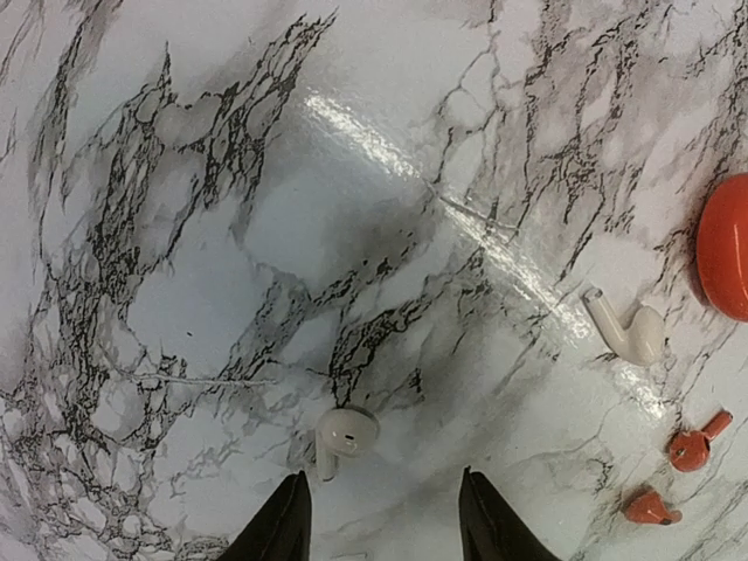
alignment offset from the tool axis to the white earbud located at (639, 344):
Right 76mm / up 31mm.
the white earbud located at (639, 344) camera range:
99mm.
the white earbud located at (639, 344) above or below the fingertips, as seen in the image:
Above.
